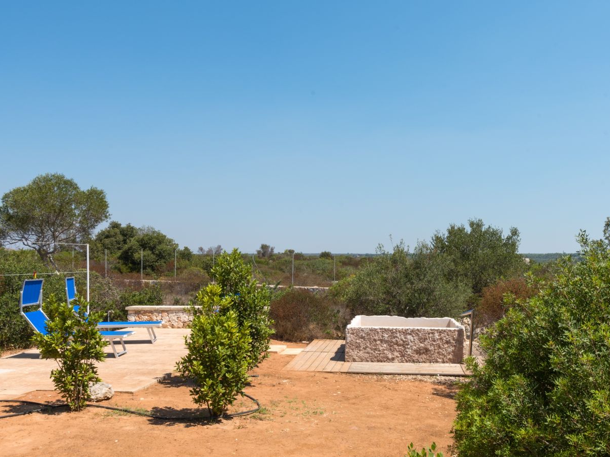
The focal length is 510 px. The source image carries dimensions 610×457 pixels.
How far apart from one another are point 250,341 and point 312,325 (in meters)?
6.08

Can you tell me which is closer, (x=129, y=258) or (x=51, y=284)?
(x=51, y=284)

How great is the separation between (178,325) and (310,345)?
434 centimetres

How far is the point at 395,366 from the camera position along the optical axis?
348 inches

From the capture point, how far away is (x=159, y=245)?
29.9 m

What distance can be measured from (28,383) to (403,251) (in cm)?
842

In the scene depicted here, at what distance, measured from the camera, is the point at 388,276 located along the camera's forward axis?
12359mm

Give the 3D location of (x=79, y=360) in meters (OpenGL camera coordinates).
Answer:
(-2.53, -1.48, -5.74)

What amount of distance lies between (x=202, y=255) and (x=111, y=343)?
871 inches

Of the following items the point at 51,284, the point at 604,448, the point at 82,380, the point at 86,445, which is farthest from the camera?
the point at 51,284

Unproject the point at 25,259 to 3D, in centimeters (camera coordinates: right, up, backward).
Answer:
(-684, -77, -1255)

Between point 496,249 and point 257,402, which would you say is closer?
point 257,402

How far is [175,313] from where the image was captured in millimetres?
13672

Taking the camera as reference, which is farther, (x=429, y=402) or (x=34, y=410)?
(x=429, y=402)

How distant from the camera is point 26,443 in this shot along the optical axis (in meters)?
4.68

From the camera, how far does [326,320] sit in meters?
12.5

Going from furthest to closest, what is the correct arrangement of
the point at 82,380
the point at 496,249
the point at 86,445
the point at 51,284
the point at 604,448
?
1. the point at 496,249
2. the point at 51,284
3. the point at 82,380
4. the point at 86,445
5. the point at 604,448

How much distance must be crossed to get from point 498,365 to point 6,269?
10.7m

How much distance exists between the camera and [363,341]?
30.3 ft

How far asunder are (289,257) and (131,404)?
3099 centimetres

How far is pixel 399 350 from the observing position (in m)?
9.18

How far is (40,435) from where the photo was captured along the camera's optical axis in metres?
4.90

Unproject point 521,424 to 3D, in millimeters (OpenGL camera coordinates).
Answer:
(1040, -945, -2465)
